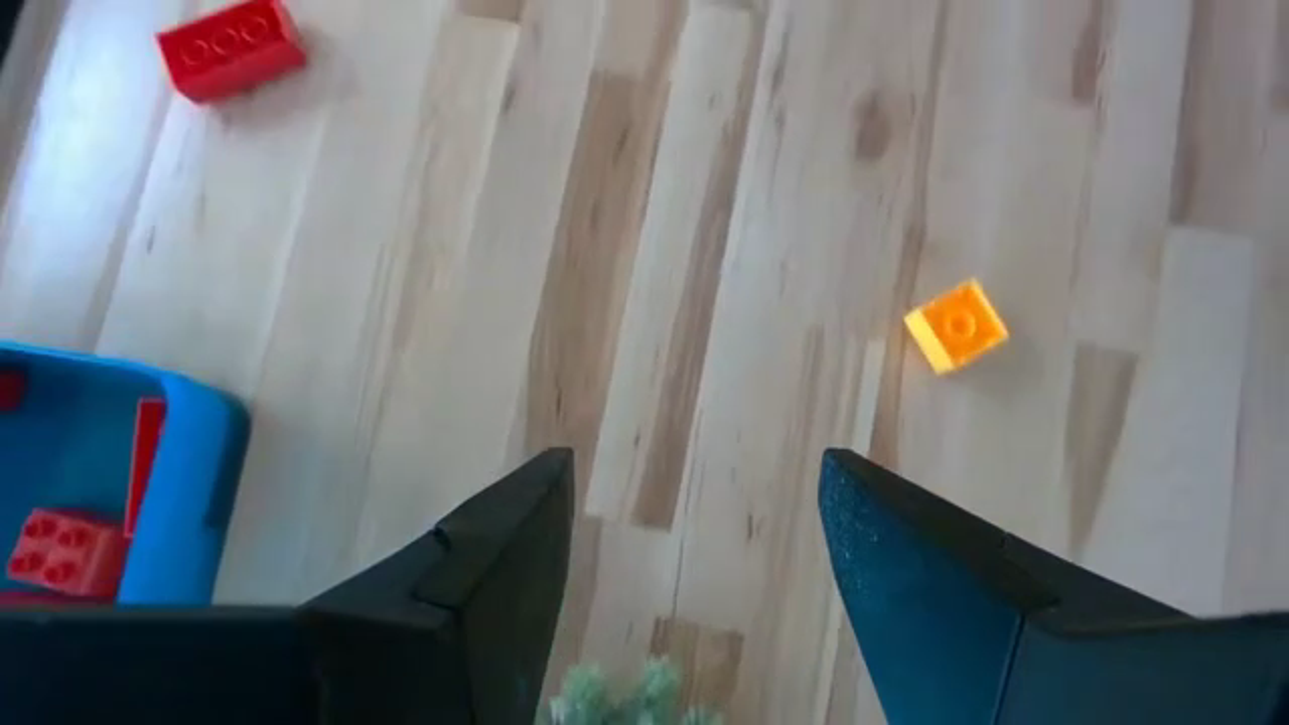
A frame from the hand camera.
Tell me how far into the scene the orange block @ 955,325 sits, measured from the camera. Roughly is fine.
0.31 m.
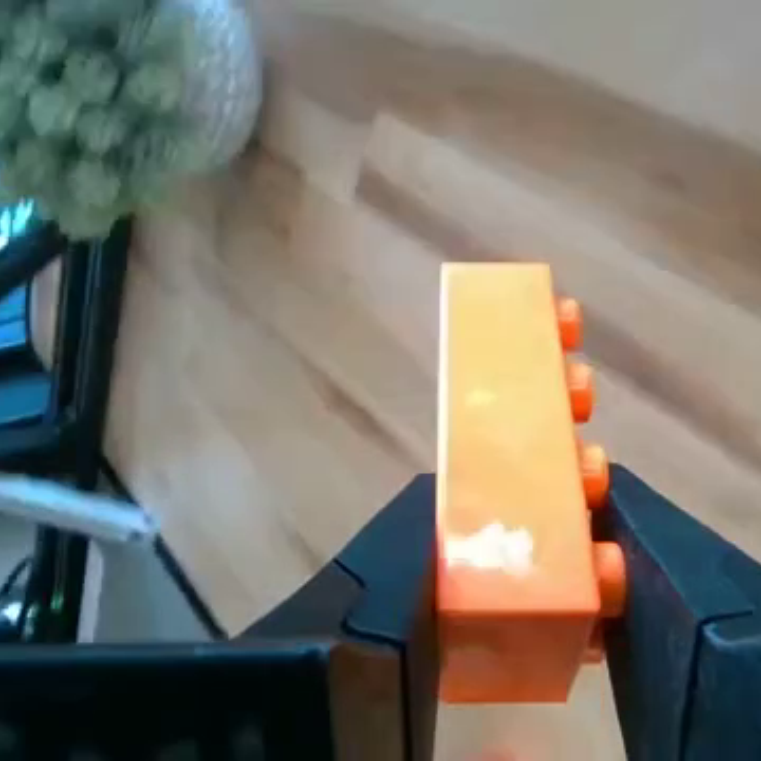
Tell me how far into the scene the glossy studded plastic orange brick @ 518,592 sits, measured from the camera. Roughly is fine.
0.08 m.
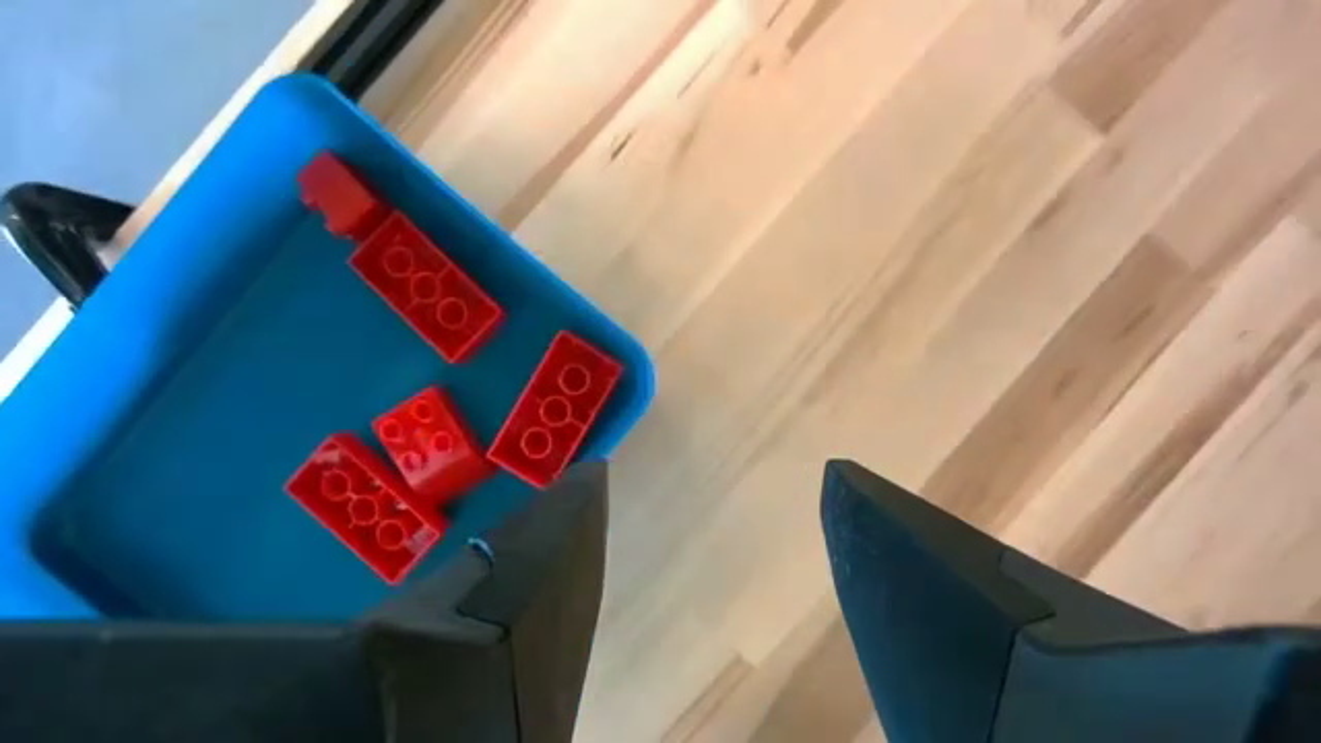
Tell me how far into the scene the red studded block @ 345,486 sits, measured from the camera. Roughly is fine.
0.29 m.
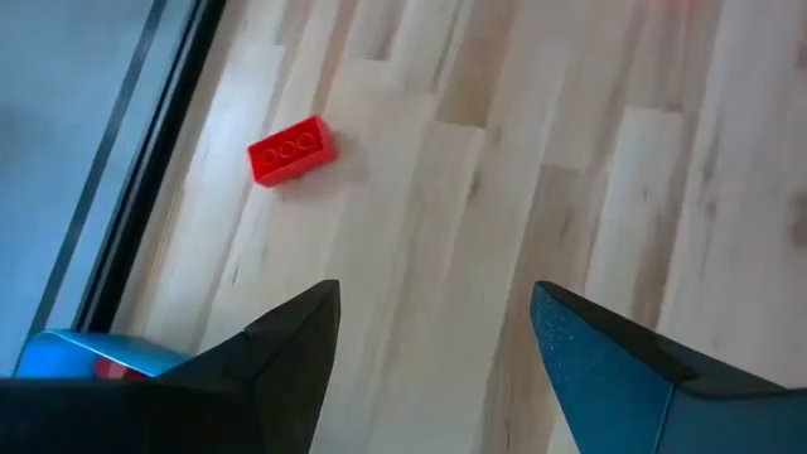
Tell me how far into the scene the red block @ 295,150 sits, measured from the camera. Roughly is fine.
0.32 m.
